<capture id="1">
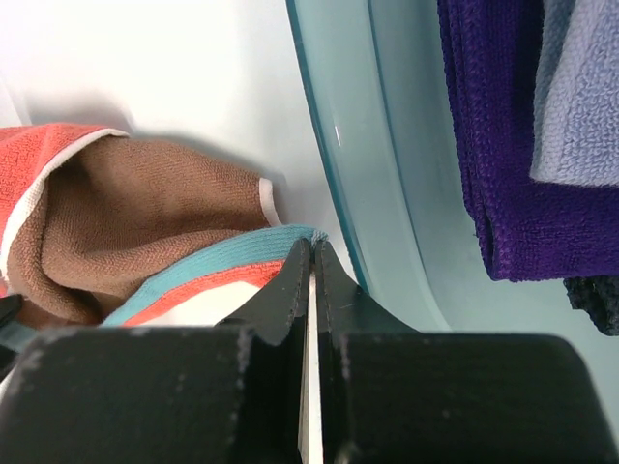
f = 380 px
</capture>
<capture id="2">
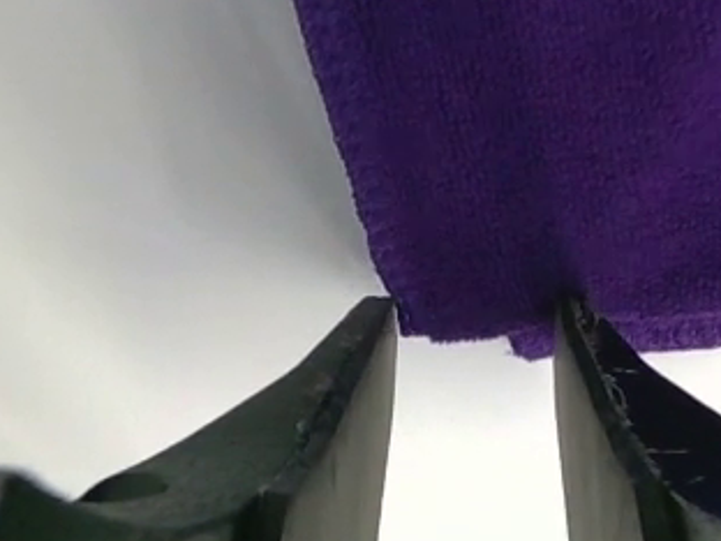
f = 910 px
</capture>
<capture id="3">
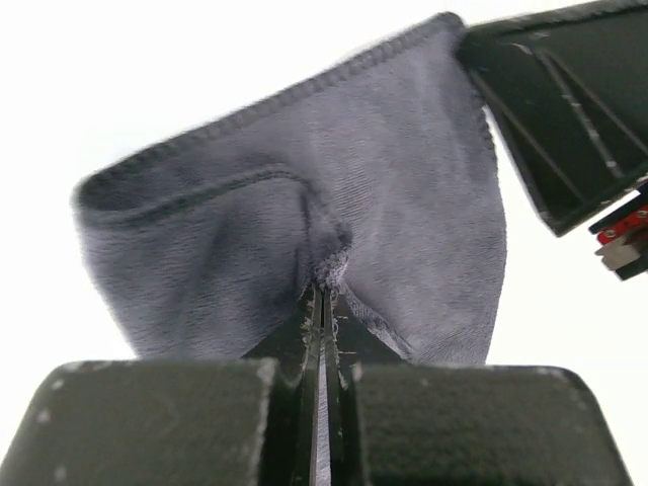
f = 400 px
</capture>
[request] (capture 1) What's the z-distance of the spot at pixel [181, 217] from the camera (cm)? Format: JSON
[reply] {"value_cm": 21}
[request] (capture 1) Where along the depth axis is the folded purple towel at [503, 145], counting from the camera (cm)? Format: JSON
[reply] {"value_cm": 11}
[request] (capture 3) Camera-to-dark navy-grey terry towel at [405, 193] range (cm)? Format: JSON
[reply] {"value_cm": 15}
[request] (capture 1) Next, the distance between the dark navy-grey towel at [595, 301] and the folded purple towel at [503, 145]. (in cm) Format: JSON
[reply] {"value_cm": 6}
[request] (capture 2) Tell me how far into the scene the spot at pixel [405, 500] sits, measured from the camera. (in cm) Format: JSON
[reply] {"value_cm": 19}
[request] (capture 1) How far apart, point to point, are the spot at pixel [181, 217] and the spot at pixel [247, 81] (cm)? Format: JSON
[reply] {"value_cm": 8}
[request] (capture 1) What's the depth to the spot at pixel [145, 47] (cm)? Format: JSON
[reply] {"value_cm": 19}
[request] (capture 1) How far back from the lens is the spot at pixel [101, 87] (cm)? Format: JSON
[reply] {"value_cm": 21}
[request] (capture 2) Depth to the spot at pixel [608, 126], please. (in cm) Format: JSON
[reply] {"value_cm": 12}
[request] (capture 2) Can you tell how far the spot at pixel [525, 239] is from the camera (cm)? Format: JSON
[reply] {"value_cm": 13}
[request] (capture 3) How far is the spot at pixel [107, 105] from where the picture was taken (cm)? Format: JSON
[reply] {"value_cm": 11}
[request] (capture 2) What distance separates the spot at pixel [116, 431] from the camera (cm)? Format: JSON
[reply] {"value_cm": 19}
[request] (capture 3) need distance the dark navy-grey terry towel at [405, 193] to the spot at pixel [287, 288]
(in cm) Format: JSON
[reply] {"value_cm": 6}
